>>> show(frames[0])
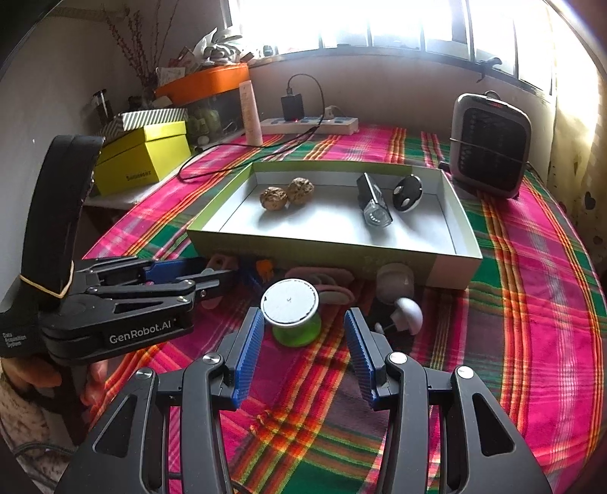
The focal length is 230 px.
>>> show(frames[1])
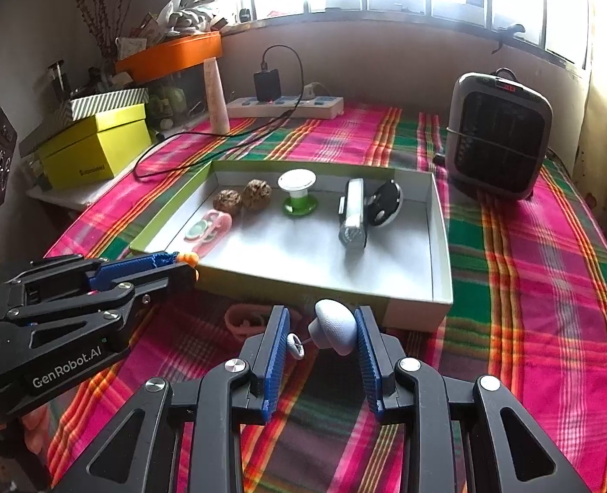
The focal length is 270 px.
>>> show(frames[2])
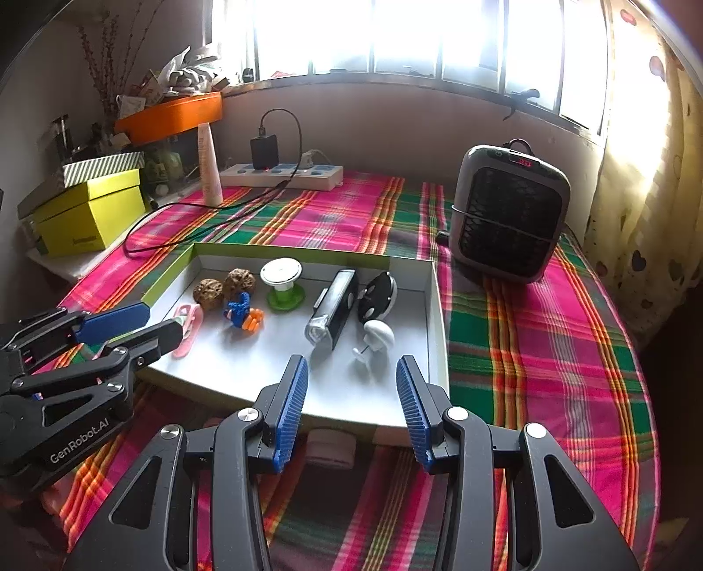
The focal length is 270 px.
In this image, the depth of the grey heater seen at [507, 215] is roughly 21.7 cm.
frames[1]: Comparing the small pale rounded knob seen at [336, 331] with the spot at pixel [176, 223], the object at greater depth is the spot at pixel [176, 223].
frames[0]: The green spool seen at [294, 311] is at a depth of 12.8 cm.
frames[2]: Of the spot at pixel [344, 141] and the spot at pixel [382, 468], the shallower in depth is the spot at pixel [382, 468].
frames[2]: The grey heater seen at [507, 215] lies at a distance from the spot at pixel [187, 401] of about 31.1 cm.
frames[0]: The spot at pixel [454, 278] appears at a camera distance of 14.4 cm.
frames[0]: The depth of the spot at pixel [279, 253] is 17.4 cm.
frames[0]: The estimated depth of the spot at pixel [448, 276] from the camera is 14.4 cm.
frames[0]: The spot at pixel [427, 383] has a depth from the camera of 6.1 cm.
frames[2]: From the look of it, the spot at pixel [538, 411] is 15.1 cm from the camera.
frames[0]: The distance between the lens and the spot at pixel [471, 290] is 15.0 cm.
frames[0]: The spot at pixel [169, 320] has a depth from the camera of 9.7 cm.
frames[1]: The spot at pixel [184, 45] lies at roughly 41.9 cm from the camera.
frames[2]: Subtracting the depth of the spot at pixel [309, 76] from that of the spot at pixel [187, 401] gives -29.2 cm.
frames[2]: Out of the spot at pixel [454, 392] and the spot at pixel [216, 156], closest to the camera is the spot at pixel [454, 392].
